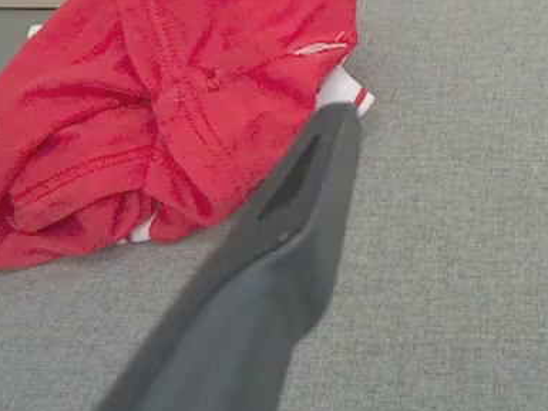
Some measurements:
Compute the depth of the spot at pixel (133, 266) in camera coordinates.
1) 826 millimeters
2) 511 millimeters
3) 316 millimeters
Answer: 3)
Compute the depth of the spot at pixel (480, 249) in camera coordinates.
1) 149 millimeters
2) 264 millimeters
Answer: 2)
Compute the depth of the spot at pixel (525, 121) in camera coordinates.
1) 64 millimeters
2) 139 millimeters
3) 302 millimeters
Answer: 3)
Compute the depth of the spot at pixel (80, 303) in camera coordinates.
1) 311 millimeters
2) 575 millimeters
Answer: 1)
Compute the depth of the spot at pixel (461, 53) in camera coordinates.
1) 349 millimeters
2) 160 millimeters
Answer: 1)
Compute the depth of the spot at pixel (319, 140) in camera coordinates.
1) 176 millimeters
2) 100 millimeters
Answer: 2)
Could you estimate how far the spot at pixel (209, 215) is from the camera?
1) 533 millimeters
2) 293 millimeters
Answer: 2)
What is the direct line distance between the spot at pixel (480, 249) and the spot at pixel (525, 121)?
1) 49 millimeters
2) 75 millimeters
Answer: 2)
